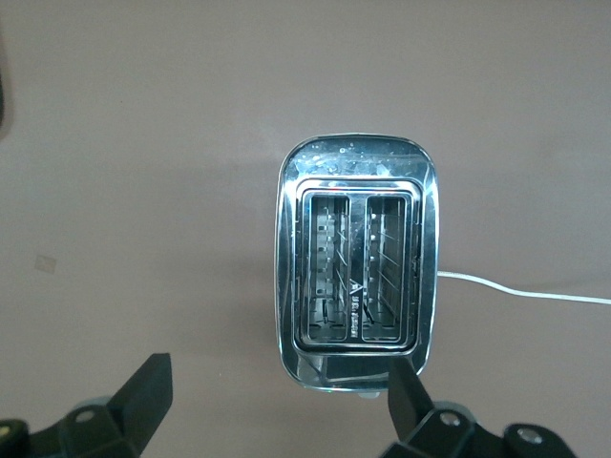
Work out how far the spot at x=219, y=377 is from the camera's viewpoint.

21.7 inches

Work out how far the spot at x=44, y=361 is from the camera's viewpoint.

21.7 inches

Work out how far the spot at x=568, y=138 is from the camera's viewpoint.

20.4 inches

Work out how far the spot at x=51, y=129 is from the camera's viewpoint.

20.6 inches

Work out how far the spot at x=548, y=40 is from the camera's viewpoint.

20.0 inches

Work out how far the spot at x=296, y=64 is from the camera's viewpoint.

20.2 inches

